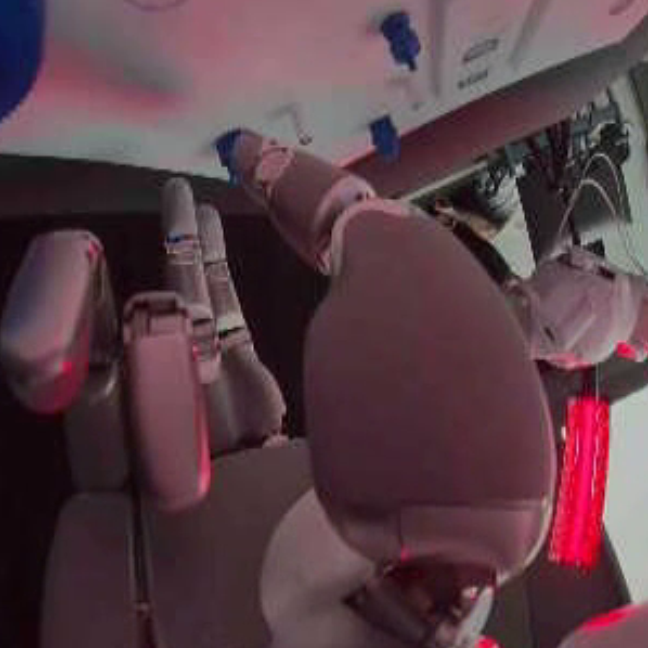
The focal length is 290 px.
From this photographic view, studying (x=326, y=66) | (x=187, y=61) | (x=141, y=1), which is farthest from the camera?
(x=326, y=66)

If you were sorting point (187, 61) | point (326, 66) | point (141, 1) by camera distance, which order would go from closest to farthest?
point (141, 1) → point (187, 61) → point (326, 66)

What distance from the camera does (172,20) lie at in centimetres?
6.4

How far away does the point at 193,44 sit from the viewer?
0.08m

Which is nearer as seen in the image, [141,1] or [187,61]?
[141,1]

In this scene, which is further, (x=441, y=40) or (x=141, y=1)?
(x=441, y=40)

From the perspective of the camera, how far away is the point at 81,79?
63 millimetres

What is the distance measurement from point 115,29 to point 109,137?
5.6cm

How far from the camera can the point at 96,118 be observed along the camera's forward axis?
8.4cm

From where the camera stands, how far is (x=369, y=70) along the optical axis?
0.14 m

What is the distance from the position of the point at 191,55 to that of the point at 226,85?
0.03 m

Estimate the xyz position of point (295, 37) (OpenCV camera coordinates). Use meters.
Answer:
(-0.009, -0.094, 0.097)

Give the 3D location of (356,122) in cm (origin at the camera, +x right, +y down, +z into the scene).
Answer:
(2.8, -12.3, 20.5)

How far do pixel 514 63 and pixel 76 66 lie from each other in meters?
0.28

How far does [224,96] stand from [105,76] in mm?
58

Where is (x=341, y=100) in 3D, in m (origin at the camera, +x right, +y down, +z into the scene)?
(0.013, -0.112, 0.164)

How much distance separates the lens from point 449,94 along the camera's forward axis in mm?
201

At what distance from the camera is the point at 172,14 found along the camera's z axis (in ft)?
0.20

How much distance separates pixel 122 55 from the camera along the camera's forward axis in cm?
6.5

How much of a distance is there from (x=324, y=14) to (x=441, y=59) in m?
0.10

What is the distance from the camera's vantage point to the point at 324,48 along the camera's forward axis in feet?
0.36

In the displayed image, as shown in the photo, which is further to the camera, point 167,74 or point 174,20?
point 167,74
